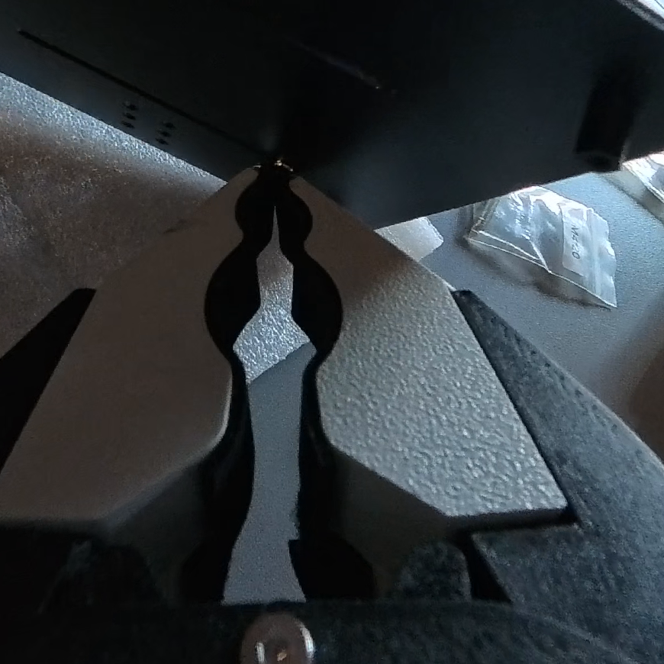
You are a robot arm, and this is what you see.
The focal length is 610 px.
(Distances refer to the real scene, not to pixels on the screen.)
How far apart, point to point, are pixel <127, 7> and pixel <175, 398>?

6.5 cm

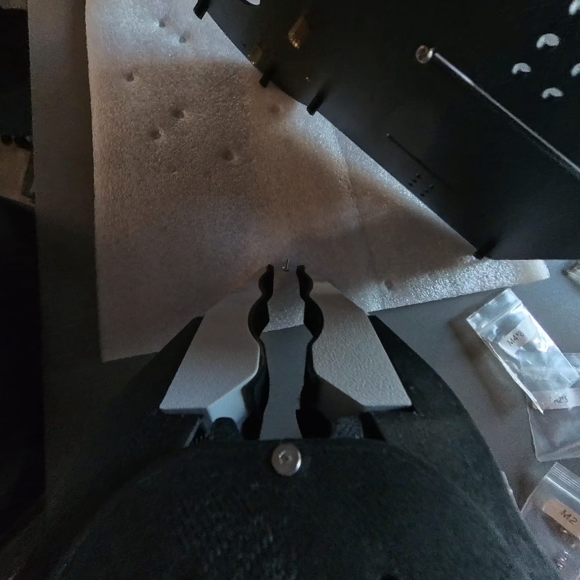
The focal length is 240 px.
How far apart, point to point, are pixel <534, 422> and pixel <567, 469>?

2.7 cm

